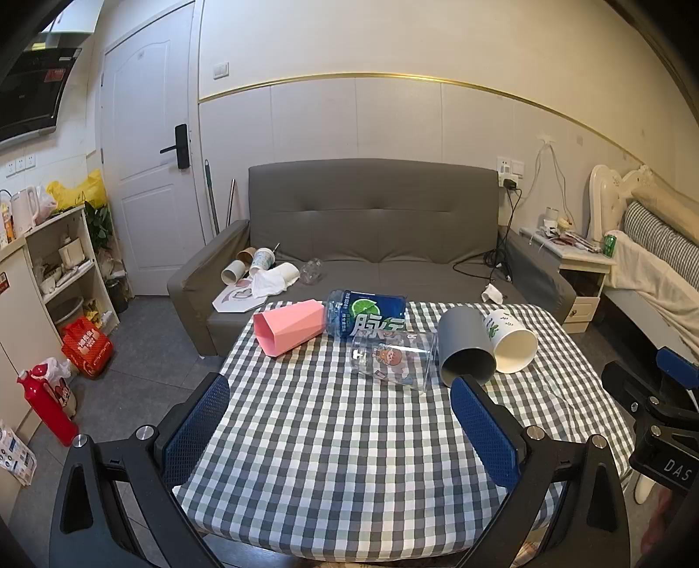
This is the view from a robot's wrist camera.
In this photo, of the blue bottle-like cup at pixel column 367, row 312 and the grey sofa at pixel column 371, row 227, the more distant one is the grey sofa.
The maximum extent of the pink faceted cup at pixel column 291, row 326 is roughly 0.10 m.
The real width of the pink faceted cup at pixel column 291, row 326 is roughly 0.06 m.
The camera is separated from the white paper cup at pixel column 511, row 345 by 0.30 m.
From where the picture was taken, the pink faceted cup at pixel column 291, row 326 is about 0.34 m away.
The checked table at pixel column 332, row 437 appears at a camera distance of 0.25 m.
